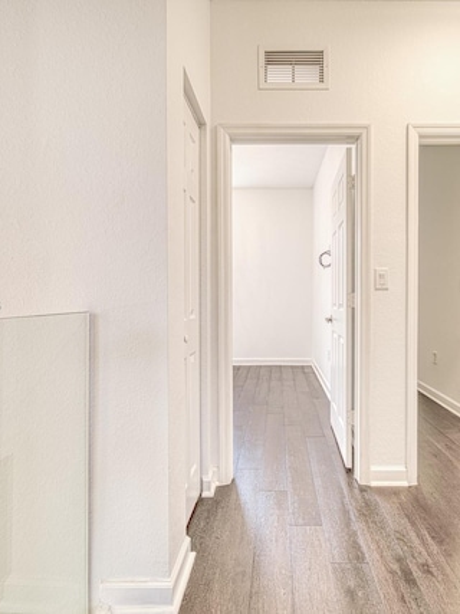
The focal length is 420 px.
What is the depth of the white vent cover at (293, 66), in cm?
236.3
